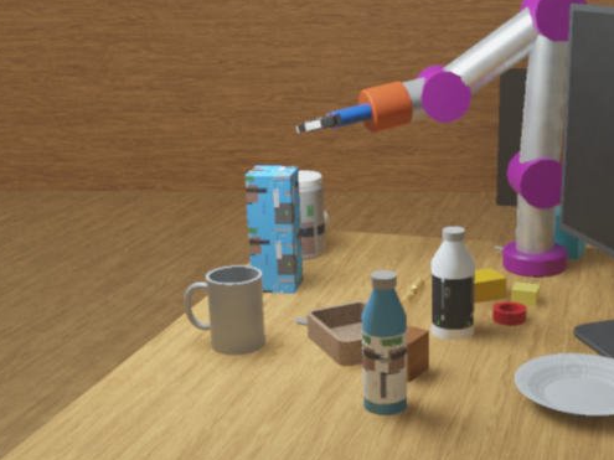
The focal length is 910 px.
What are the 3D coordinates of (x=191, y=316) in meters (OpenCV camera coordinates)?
(-0.162, 0.122, 1.285)

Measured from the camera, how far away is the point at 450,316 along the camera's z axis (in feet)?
4.136

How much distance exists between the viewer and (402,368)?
1.060m

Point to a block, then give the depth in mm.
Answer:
(489, 285), 1400 mm

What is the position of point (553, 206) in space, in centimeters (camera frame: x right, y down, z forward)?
(40.6, -3.9, 147.2)

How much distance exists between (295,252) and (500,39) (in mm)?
476

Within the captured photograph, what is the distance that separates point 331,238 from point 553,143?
1.606 feet

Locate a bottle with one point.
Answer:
(385, 347)

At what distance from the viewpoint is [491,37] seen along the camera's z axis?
1.454 metres

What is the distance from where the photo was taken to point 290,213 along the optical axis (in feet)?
4.700

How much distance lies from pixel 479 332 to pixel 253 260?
0.391m

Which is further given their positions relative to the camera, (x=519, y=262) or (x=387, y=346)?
(x=519, y=262)

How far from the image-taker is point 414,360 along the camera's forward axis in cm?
115.0

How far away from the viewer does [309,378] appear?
1.172 m

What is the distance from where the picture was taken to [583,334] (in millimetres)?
1245

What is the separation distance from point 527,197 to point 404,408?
20.87 inches

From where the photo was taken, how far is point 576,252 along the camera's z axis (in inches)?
62.11
